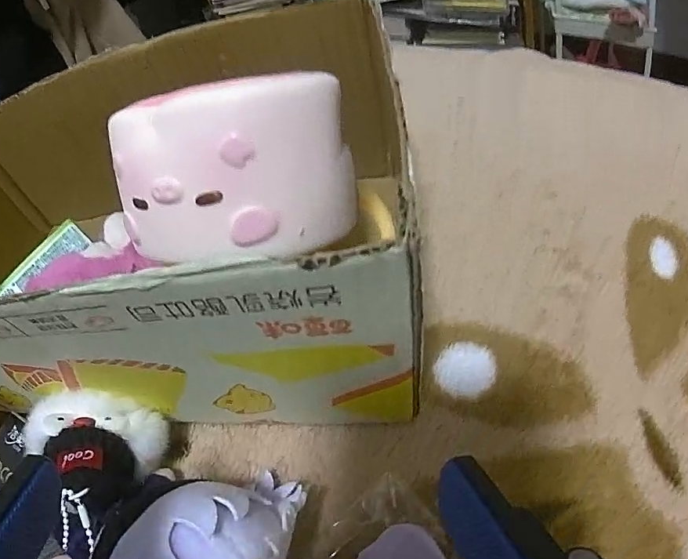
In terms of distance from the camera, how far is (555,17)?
692mm

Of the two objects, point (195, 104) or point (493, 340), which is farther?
point (493, 340)

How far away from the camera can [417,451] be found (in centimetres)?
18.2

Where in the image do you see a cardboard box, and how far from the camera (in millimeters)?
(172, 339), 134 millimeters

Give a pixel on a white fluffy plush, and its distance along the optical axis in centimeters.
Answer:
(103, 423), 16.5 centimeters

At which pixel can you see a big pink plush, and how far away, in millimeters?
[232,166], 122 millimeters

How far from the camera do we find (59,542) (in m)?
0.140

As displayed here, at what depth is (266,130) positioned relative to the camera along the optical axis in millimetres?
121

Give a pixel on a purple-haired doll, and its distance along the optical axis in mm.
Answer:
(196, 557), 114 mm

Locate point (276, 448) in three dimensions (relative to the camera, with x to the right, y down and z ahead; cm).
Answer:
(-2.7, 7.0, 19.1)

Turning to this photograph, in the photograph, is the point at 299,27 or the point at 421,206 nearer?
the point at 299,27

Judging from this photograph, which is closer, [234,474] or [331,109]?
[331,109]

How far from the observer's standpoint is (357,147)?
0.252 metres

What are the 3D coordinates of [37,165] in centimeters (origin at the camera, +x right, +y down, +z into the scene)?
(-18.4, -7.5, 24.9)

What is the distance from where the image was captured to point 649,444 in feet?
0.539

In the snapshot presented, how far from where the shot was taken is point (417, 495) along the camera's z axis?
0.560 feet

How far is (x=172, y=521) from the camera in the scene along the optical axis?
0.120 m

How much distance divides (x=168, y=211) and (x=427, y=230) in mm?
153

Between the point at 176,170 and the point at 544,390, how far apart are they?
0.163 m

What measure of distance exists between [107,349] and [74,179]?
175mm

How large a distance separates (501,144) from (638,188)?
9.0cm
